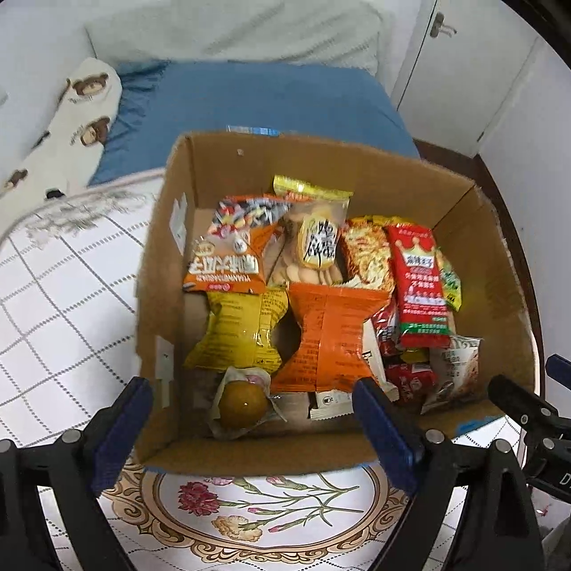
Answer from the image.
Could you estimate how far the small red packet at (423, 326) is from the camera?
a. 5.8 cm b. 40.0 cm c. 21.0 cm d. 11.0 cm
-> c
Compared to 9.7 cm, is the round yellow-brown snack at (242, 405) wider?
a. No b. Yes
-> a
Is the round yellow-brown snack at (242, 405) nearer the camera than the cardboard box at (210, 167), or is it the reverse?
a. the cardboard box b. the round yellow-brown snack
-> b
